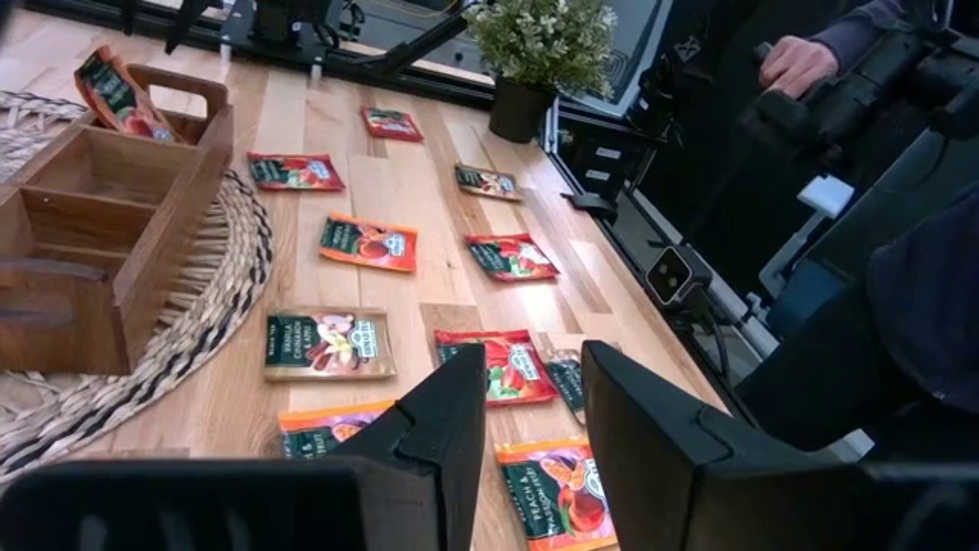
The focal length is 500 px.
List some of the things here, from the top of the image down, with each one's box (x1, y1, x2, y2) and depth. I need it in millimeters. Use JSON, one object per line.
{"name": "potted plant", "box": [465, 0, 616, 142], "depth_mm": 567}
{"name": "red tea packet", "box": [75, 46, 184, 142], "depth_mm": 324}
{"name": "wooden compartment box", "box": [0, 67, 231, 375], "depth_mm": 281}
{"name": "woven placemat", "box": [0, 92, 272, 484], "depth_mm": 223}
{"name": "red tea packet", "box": [361, 107, 424, 142], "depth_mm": 587}
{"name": "red tea packet", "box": [248, 152, 344, 191], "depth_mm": 435}
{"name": "red tea packet", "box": [454, 164, 522, 202], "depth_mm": 554}
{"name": "red tea packet", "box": [320, 213, 418, 272], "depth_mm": 396}
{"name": "red tea packet", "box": [465, 234, 560, 282], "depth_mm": 449}
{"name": "orange tea packet", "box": [265, 308, 396, 381], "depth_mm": 303}
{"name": "red tea packet", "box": [434, 331, 558, 406], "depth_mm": 340}
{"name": "orange tea packet", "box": [278, 401, 395, 459], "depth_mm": 261}
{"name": "red tea packet", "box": [496, 438, 616, 551], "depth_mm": 279}

